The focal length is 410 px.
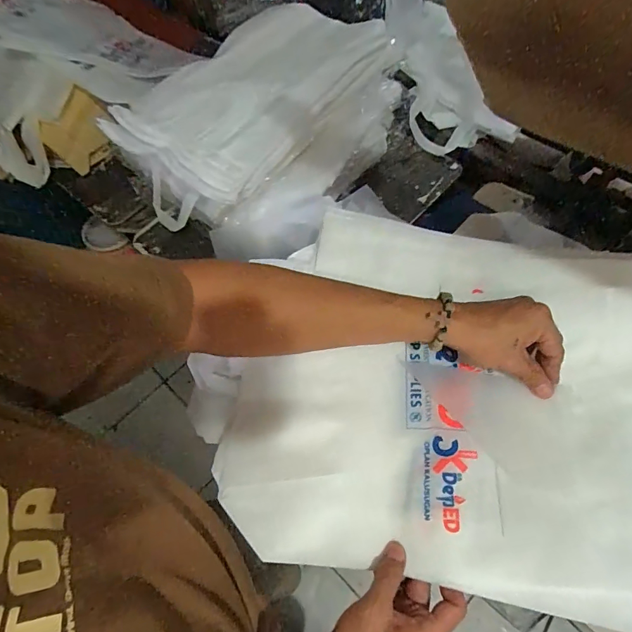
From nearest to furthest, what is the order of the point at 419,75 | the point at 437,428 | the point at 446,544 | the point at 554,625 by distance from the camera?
the point at 446,544 < the point at 437,428 < the point at 419,75 < the point at 554,625

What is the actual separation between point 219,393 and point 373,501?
0.707ft

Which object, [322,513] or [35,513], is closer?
[35,513]

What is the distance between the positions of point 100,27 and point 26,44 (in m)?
0.17

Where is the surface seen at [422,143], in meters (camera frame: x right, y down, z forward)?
(0.222, -0.349, 0.870)

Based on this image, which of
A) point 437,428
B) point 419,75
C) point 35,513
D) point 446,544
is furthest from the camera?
point 419,75

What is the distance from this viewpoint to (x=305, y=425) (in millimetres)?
429

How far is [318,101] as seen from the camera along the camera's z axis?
26.73 inches

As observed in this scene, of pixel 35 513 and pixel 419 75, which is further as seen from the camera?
pixel 419 75

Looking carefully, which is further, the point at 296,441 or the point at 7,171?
the point at 7,171

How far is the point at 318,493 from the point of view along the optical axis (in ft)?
1.27

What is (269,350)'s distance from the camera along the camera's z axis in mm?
397

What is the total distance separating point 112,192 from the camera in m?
0.96

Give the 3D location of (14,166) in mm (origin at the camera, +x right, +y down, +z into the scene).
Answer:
(-636, -310, 949)

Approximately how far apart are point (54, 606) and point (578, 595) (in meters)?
0.37

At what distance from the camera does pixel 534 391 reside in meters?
0.40

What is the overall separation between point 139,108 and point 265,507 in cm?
70.1

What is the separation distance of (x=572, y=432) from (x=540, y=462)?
48mm

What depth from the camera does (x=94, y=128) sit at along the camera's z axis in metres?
0.87

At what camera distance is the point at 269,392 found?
0.46 m

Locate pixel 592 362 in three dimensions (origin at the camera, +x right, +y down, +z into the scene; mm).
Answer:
(289, 50, 412)

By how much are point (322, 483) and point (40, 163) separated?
932mm

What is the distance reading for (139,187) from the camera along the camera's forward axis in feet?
2.73
